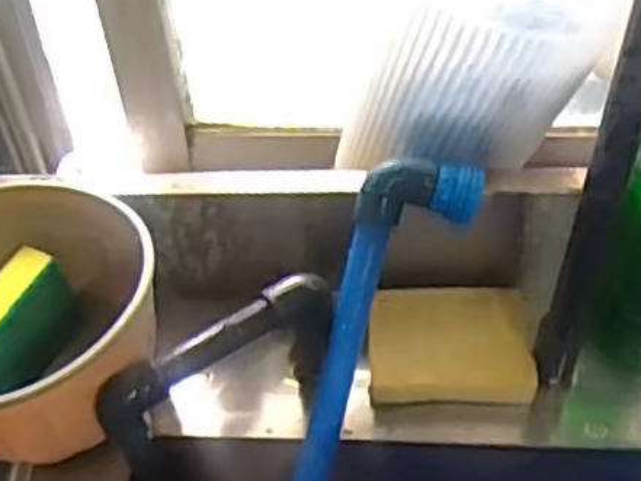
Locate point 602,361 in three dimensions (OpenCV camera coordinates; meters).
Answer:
(0.183, 0.079, 0.603)

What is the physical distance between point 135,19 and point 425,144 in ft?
0.759

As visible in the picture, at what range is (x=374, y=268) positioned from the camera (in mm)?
543

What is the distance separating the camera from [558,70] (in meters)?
0.511

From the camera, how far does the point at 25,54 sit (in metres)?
0.649

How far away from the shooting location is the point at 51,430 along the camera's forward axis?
51.0 cm

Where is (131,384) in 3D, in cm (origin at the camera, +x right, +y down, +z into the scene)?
(-10.7, 8.1, 50.2)

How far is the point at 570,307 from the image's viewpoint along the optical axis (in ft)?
1.715

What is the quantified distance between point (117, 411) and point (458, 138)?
258 mm

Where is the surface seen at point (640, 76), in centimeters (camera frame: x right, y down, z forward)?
(13.5, -6.9, 39.6)

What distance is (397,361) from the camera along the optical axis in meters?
0.579

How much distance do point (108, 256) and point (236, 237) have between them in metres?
0.086

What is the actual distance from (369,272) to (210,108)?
237mm

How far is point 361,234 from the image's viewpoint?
53.9 centimetres

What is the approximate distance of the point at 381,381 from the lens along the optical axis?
0.570 m

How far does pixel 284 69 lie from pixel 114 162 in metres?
0.165

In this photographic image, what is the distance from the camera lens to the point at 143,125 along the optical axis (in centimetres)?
70.1
